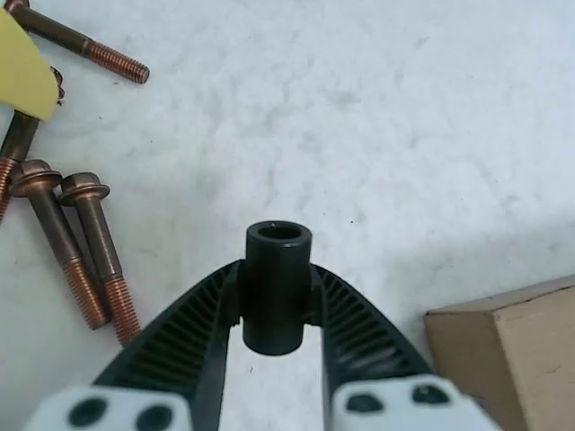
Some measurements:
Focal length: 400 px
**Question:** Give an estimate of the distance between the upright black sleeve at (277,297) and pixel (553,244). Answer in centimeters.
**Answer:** 18 cm or so.

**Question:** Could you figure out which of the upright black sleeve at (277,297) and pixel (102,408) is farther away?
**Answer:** The upright black sleeve at (277,297), it's more distant.

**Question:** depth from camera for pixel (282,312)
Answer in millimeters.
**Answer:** I'd estimate 123 mm.

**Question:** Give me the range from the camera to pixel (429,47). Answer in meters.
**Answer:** 0.24 m or so.

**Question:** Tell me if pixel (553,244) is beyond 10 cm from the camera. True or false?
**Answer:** True.

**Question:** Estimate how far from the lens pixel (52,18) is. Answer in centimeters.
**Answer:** It's about 21 cm away.

